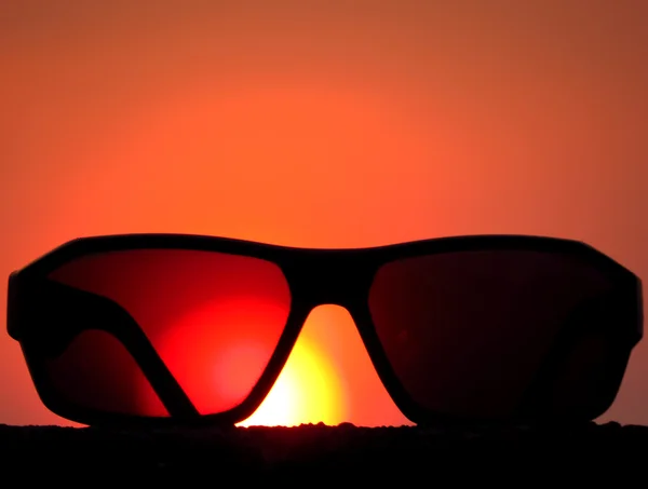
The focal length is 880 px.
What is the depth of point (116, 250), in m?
0.20
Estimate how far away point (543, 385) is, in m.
0.20
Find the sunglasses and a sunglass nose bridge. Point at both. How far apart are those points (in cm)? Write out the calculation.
Sunglasses: at (267, 295), depth ≈ 20.3 cm
Sunglass nose bridge: at (329, 279), depth ≈ 19.8 cm
Gap in the image plane ≈ 1.5 cm
Depth gap = 20.3 - 19.8 = 0.5 cm
Distance = √(gap in the image plane² + depth gap²) = √(1.5² + 0.5²) = 1.6 cm
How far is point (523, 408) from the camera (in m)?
0.20
